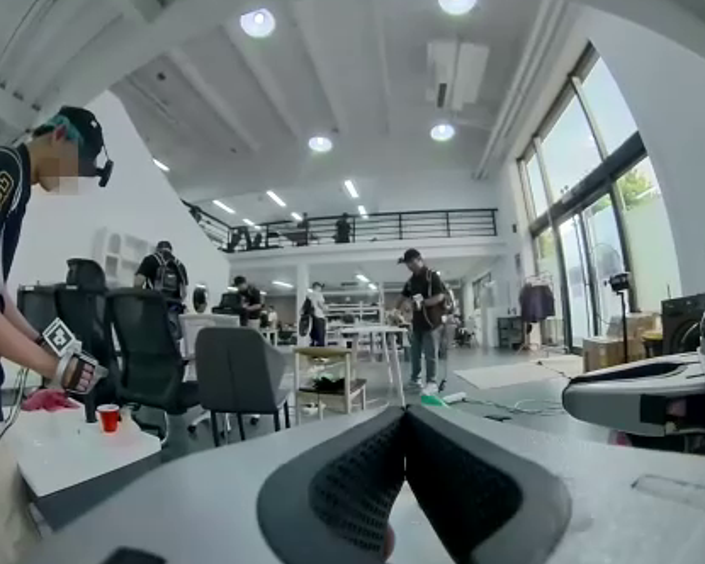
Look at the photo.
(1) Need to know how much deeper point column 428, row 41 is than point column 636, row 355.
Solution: Roughly 1.60 m
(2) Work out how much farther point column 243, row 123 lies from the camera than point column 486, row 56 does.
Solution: Roughly 3.04 m
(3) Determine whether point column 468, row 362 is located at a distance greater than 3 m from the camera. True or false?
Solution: True
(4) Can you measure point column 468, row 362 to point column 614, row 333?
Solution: Roughly 2.42 m
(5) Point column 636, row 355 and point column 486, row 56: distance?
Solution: Roughly 4.94 m
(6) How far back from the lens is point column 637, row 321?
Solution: Roughly 1.57 m
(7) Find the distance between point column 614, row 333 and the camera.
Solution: Roughly 1.83 m
